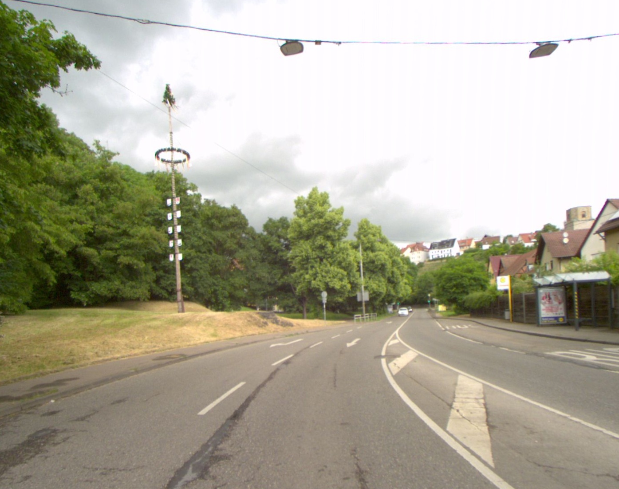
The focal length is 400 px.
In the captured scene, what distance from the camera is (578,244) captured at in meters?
50.0

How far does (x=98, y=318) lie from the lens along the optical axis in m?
25.6

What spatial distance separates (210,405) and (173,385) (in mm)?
2556

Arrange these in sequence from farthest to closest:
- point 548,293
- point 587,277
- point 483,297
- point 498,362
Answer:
point 483,297, point 548,293, point 587,277, point 498,362

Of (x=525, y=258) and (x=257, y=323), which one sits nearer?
(x=257, y=323)

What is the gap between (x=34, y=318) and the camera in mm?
22548

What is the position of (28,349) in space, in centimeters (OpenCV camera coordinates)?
(-1007, 367, 1353)

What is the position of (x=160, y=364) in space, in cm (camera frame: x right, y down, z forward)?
(-473, 376, 1209)

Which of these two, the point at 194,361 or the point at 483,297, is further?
the point at 483,297

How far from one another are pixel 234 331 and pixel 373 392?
58.8 ft

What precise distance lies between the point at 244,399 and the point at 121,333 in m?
14.1

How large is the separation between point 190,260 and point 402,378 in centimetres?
4124

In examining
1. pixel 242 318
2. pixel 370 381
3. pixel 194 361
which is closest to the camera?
pixel 370 381

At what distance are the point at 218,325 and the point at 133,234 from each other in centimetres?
1711

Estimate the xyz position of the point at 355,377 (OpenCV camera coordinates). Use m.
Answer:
(1.13, 3.28, 9.67)

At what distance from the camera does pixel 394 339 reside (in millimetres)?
21185

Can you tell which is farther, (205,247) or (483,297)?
(205,247)

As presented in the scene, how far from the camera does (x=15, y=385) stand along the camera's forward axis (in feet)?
28.7

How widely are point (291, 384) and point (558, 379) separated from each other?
6004 mm

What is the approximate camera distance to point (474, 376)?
9.38 metres

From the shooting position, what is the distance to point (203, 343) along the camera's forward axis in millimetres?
19246

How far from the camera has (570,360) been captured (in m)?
11.7

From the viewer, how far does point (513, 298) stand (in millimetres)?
30571
